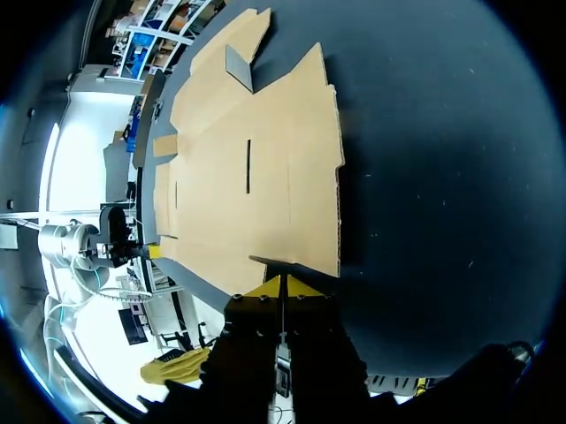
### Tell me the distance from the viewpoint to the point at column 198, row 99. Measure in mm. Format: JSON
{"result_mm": 223}

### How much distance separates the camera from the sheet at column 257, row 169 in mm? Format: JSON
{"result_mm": 133}

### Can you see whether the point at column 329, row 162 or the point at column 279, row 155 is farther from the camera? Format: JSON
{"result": "point at column 279, row 155"}

